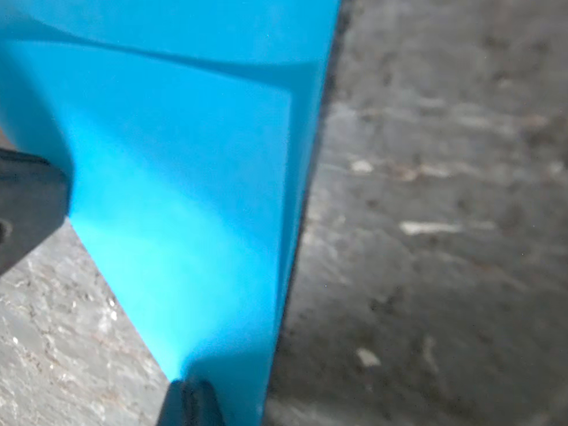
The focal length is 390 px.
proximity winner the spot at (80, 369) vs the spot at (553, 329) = spot at (553, 329)
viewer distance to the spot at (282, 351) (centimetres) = 8.3
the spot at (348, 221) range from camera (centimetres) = 6.7
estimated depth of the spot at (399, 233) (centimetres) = 6.5
